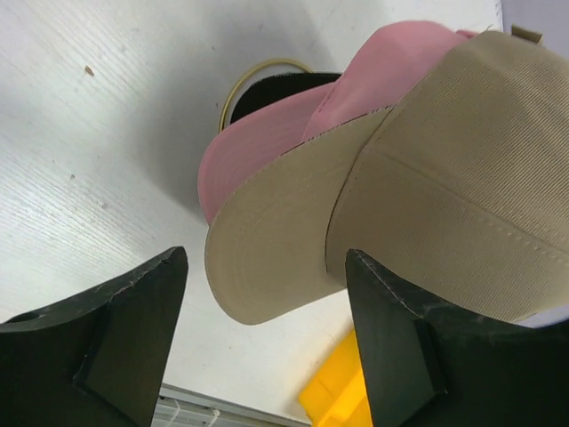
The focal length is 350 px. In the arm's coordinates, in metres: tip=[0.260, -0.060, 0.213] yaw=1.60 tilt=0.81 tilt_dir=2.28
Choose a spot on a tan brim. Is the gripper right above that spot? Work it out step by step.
Tan brim: at (276, 258)
Spot straight below the gripper: (124, 162)
Gap right in the picture: about 0.040 m
Gap up in the picture: about -0.036 m
Picture right, in the arm's axes = (cos(yaw), sin(yaw)) = (cos(1.60), sin(1.60)) = (-0.029, 1.000)
Picture up, in the arm's axes = (-sin(yaw), cos(yaw)) = (-1.000, -0.029)
Move = gap right * picture right + gap up * picture up = 0.040 * (-0.029, 1.000) + (-0.036) * (-1.000, -0.029) = (0.035, 0.041) m
Target = tip + move = (0.260, -0.060) + (0.035, 0.041) = (0.295, -0.019) m
Length of the move = sqrt(0.035^2 + 0.041^2) = 0.054 m
Lined up (within 0.02 m)? 0.054 >= 0.02, so no
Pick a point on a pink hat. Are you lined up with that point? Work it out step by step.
Pink hat: at (293, 133)
Spot straight below the gripper: (124, 162)
Gap right in the picture: about 0.086 m
Gap up in the picture: about 0.031 m
Picture right, in the arm's axes = (cos(yaw), sin(yaw)) = (cos(1.60), sin(1.60)) = (-0.029, 1.000)
Picture up, in the arm's axes = (-sin(yaw), cos(yaw)) = (-1.000, -0.029)
Move = gap right * picture right + gap up * picture up = 0.086 * (-0.029, 1.000) + 0.031 * (-1.000, -0.029) = (-0.033, 0.085) m
Target = tip + move = (0.260, -0.060) + (-0.033, 0.085) = (0.227, 0.025) m
Length of the move = sqrt((-0.033)^2 + 0.085^2) = 0.091 m
Lined up (within 0.02 m)? 0.091 >= 0.02, so no
